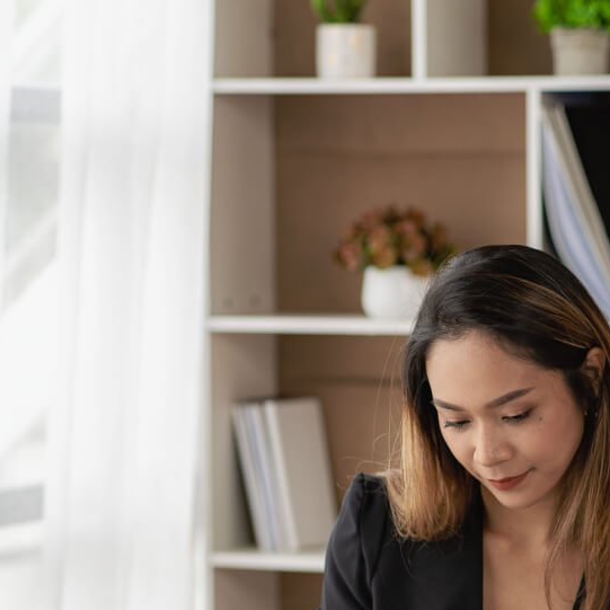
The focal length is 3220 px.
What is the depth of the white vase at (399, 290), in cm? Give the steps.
Edge pixels: (361, 288), (427, 288)
True span ~ 11.5 cm
Span in pixels = 427 - 361 = 66 px
Depth = focal length * true span / span in pixels = 3220 * 11.5 / 66 = 561.1 cm
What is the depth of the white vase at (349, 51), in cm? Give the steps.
Edge pixels: (316, 51), (376, 51)
True span ~ 10.5 cm
Span in pixels = 376 - 316 = 60 px
Depth = focal length * true span / span in pixels = 3220 * 10.5 / 60 = 563.5 cm
